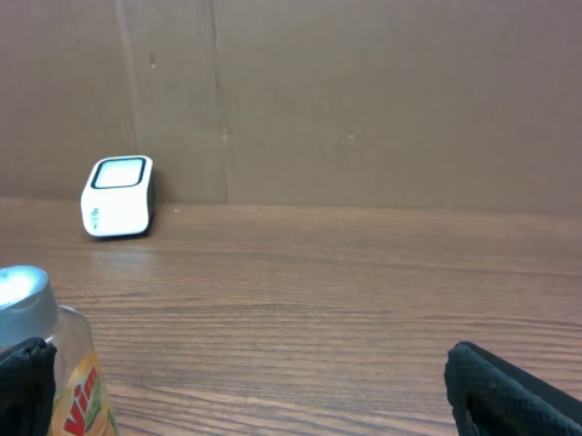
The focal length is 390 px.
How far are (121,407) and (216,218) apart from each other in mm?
340

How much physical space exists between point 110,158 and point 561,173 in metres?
0.660

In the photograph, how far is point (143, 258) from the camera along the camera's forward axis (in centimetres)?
49.0

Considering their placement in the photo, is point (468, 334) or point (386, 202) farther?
point (386, 202)

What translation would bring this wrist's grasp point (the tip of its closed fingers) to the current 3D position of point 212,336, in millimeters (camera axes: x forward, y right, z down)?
(271, -66, 77)

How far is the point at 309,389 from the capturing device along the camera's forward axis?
313 mm

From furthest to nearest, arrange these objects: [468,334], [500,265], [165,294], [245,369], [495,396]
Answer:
1. [500,265]
2. [165,294]
3. [468,334]
4. [245,369]
5. [495,396]

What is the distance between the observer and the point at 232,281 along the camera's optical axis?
17.57 inches

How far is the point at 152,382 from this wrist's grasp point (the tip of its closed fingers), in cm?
26.5

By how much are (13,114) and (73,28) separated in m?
0.192

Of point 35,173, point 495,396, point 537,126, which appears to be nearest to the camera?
point 495,396

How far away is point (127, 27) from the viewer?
0.553 metres

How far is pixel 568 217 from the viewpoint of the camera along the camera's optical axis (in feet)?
1.951

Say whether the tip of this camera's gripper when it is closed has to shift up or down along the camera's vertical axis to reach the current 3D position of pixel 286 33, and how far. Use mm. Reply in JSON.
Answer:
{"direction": "up", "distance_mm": 289}

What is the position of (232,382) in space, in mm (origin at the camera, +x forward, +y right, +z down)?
(317, -48, 134)

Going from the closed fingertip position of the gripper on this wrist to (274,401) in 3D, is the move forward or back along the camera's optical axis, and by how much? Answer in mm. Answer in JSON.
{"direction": "forward", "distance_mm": 207}

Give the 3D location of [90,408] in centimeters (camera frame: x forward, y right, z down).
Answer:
(19.6, -10.5, 10.0)

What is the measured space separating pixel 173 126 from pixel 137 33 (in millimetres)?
142

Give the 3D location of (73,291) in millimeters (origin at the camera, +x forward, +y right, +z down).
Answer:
(427, -248, 84)

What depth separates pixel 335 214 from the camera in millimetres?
605

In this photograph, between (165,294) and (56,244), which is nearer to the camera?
(165,294)

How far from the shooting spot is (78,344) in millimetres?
190

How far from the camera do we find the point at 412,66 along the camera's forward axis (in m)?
0.543

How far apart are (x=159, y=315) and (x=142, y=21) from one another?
1.387 ft

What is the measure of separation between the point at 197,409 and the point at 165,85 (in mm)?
468

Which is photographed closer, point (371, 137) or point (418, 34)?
point (418, 34)

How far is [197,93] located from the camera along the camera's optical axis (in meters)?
0.583
